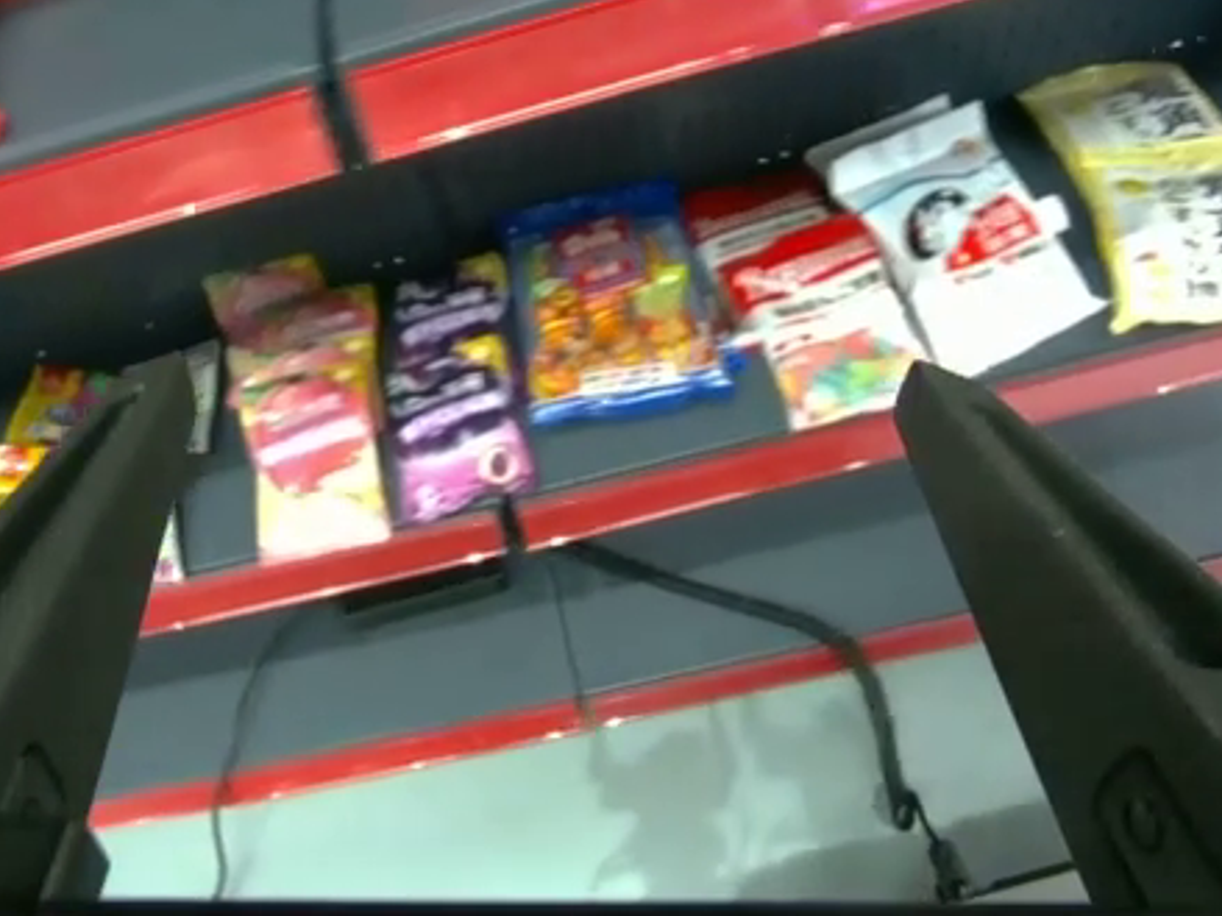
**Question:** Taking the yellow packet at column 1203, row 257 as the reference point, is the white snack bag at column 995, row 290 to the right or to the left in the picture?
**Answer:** Left

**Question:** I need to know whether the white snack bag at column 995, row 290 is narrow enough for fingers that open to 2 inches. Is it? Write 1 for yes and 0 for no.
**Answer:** 0

